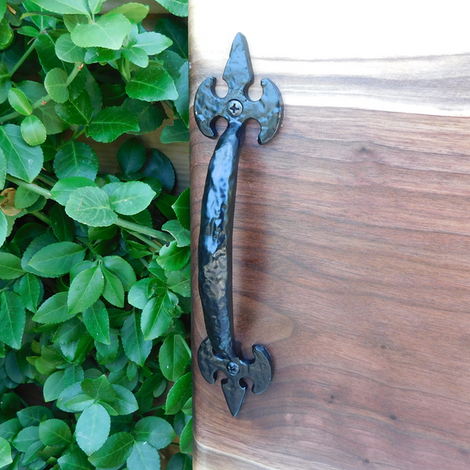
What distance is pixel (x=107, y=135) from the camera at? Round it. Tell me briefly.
Roughly 0.42 m.
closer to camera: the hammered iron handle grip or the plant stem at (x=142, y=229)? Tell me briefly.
The hammered iron handle grip, it seems.
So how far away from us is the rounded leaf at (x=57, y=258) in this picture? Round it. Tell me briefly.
0.45 m or so.
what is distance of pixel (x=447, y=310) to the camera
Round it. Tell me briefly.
Depth: 0.33 m.
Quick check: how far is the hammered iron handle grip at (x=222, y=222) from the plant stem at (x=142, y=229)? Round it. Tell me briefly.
I'd say 0.11 m.
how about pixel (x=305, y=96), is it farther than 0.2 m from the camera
yep
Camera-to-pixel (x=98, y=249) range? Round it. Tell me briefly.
0.46 m or so.
